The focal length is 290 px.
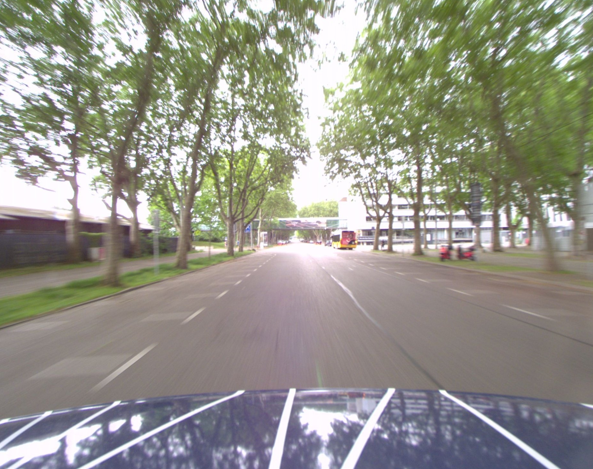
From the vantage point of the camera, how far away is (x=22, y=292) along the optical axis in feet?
33.7

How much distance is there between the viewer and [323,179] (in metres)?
36.4

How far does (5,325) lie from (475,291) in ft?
43.1

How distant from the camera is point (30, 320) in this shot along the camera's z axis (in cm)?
737

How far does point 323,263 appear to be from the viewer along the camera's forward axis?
812 inches

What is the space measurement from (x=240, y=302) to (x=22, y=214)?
79.9 feet

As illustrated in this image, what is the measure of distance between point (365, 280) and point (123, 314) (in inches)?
343

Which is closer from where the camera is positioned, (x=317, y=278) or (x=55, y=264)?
(x=317, y=278)

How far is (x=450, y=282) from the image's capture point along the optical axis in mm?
11832

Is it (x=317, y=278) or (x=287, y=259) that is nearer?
(x=317, y=278)

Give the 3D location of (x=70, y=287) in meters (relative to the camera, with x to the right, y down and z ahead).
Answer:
(-8.35, 1.97, 10.67)

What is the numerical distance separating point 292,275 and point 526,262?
1557 cm

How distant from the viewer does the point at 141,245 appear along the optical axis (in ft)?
94.8

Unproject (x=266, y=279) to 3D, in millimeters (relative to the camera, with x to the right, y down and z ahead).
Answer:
(-1301, 1961, 12664)

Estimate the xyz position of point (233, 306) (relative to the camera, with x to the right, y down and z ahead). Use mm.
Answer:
(-1646, 1874, 7609)

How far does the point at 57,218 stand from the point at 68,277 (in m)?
14.6

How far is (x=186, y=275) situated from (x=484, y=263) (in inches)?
731

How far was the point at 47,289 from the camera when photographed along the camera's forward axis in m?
10.6

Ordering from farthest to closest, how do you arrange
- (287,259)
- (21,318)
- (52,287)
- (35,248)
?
(287,259), (35,248), (52,287), (21,318)

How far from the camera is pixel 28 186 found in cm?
1837

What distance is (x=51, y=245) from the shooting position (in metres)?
18.4

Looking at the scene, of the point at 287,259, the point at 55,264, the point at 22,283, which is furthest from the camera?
the point at 287,259
